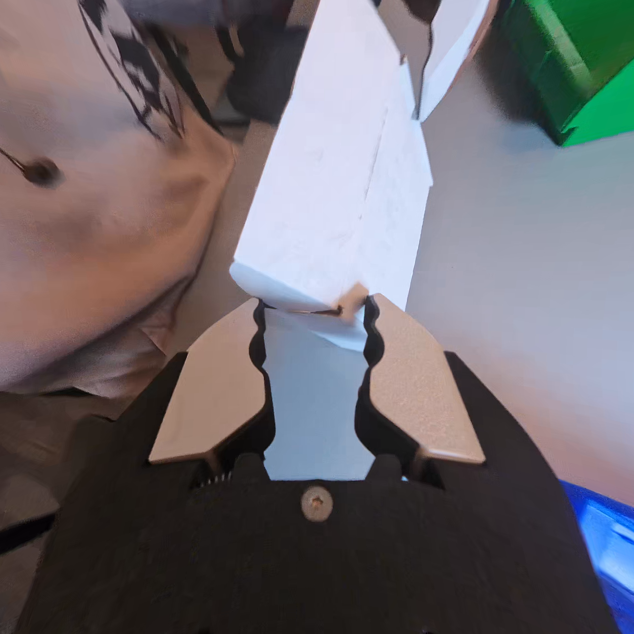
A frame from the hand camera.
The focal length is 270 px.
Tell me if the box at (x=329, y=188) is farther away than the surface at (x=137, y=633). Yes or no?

Yes.

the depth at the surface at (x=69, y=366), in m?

0.263 metres.

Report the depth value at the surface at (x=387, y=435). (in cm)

6.8 centimetres.

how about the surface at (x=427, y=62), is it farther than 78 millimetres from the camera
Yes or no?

Yes.

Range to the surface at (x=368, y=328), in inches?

5.2 inches.

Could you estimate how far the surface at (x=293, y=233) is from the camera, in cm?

10.7 centimetres.

